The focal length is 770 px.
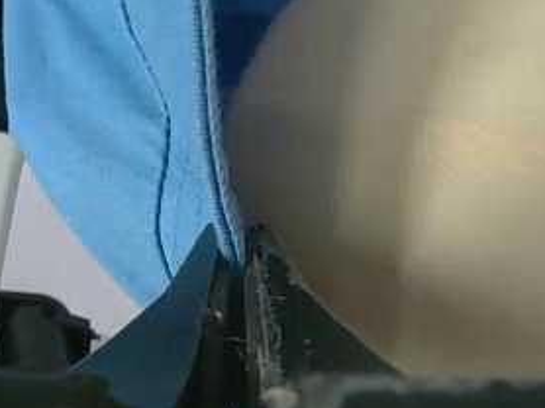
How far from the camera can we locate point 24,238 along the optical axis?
32.82 inches

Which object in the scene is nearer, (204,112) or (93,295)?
(204,112)

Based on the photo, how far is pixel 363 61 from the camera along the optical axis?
0.485ft

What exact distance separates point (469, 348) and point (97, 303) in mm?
804

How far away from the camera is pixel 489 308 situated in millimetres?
137

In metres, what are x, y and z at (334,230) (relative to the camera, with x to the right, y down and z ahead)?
(0.011, 0.005, 0.145)

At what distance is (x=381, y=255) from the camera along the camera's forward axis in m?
0.141

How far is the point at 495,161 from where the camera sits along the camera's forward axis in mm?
136

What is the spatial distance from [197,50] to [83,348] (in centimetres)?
49.2

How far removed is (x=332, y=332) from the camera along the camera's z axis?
9.1 cm

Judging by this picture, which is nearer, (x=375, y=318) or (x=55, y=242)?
(x=375, y=318)

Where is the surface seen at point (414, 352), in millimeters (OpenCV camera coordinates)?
(25, 26, 140)

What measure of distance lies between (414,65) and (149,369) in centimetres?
8.7

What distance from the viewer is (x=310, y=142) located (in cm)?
14.9

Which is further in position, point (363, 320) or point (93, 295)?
point (93, 295)

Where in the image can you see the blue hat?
(102, 2)

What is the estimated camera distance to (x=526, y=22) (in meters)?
0.140

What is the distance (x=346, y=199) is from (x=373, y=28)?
0.113 feet
